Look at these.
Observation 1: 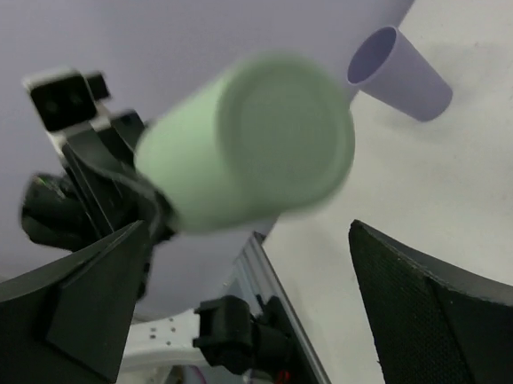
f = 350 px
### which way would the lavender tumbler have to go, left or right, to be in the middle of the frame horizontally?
left

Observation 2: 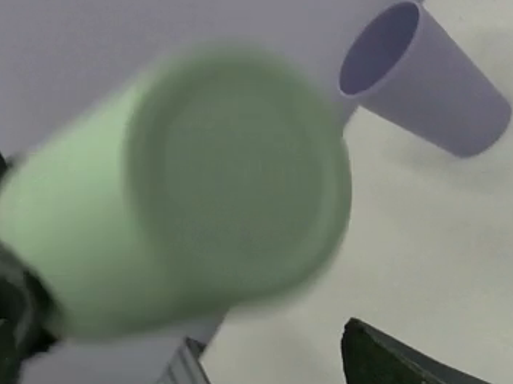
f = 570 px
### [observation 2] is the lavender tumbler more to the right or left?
right

